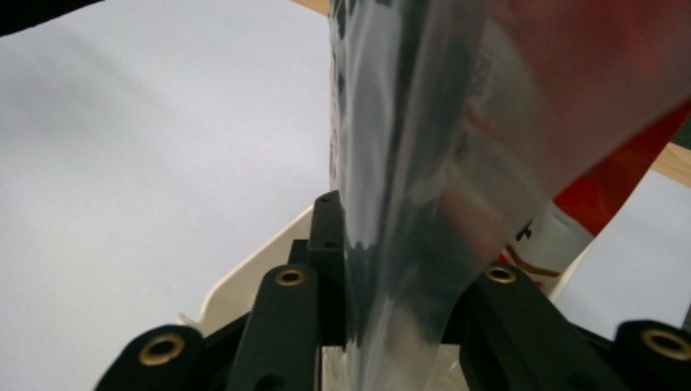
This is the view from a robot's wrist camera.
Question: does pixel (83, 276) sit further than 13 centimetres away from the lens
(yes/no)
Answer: Yes

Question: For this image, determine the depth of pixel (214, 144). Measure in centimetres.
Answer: 35.7 centimetres

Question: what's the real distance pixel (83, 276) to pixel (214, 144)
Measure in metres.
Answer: 0.159 metres

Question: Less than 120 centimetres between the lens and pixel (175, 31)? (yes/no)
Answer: Yes

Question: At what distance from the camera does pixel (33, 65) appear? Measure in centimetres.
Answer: 44.0 centimetres

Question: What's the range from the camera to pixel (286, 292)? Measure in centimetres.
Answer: 6.9 centimetres

